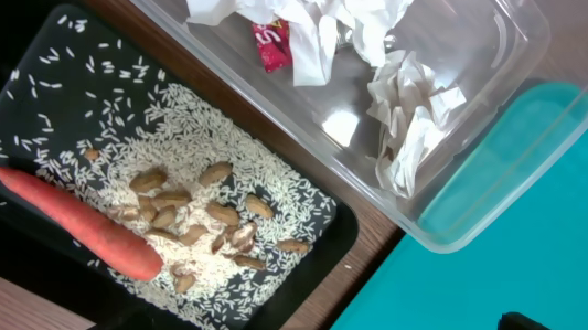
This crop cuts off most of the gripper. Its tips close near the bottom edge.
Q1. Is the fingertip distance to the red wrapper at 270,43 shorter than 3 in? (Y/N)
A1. N.

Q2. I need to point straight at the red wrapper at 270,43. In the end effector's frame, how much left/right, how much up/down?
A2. 1.4 in left, then 2.4 in up.

